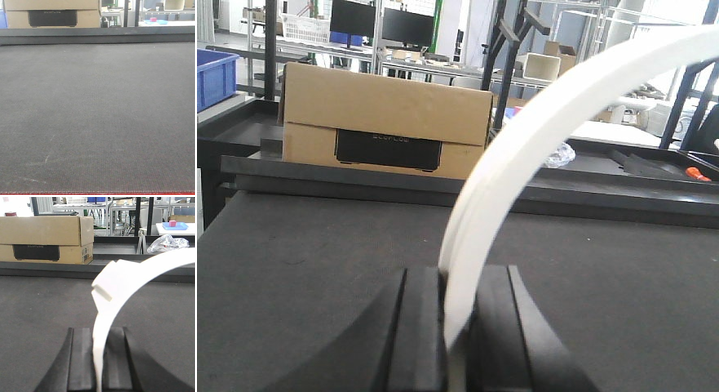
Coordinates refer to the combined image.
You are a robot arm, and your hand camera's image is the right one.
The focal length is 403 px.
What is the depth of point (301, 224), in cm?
80.3
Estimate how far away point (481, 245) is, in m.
0.09
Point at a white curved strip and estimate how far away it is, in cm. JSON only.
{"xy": [523, 139], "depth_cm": 8.5}
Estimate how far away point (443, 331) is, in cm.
8.4
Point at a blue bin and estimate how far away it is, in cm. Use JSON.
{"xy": [213, 78], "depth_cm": 142.4}
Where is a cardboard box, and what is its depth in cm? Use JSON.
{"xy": [385, 123], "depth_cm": 90.0}
